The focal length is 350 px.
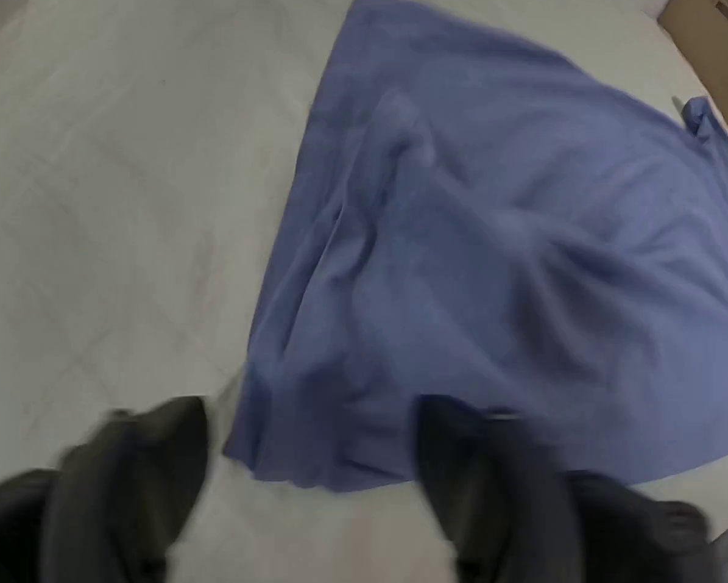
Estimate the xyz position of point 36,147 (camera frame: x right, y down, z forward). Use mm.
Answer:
(-201, -84, 133)

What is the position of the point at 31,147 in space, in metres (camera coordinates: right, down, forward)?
(-0.206, -0.084, 0.132)

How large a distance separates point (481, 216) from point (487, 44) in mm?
184

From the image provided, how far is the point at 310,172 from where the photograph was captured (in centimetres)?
16.3

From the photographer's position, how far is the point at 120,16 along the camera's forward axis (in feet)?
0.575

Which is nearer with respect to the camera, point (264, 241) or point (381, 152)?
point (264, 241)

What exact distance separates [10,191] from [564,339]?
32.5 centimetres

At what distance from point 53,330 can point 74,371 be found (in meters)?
0.023

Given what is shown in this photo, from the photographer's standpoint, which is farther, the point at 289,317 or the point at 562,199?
the point at 562,199

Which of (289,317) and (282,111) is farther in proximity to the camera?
(282,111)

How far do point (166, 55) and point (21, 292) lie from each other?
0.179m

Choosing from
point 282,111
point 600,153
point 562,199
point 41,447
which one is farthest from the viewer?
point 600,153

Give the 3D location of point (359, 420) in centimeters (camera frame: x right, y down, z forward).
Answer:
(-0.1, 5.4, 13.9)

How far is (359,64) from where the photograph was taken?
193mm

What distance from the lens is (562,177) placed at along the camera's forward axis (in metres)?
0.204

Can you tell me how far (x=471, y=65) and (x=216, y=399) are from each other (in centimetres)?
27.3

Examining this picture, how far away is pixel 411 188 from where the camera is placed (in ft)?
0.551

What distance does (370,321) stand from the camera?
0.481 ft

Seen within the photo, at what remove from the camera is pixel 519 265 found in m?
0.166

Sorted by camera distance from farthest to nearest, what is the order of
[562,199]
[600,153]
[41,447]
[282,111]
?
[600,153], [562,199], [282,111], [41,447]

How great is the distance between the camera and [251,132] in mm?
163

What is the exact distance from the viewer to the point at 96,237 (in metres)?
0.131

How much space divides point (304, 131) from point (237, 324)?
0.107m
